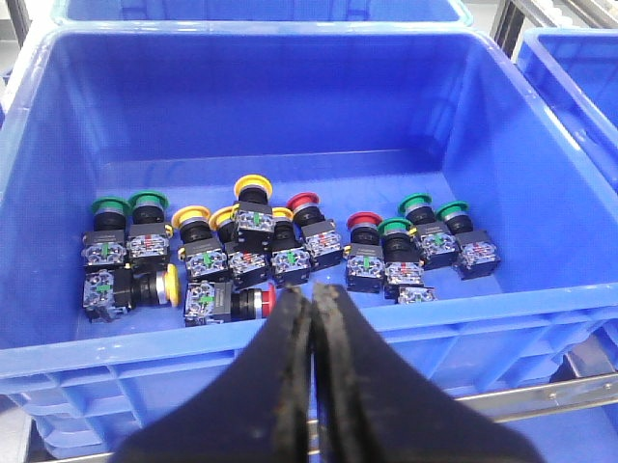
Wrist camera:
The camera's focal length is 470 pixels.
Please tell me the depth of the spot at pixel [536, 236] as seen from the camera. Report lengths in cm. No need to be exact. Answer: Looks like 42 centimeters.
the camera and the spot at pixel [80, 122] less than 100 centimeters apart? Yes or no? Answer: yes
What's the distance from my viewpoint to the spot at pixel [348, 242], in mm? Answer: It's roughly 494 millimeters from the lens.
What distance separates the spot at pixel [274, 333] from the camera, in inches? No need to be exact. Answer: Approximately 3 inches.
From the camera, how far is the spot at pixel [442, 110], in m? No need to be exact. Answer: I'd estimate 0.55 meters.
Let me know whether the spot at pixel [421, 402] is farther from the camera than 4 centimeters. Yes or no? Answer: yes
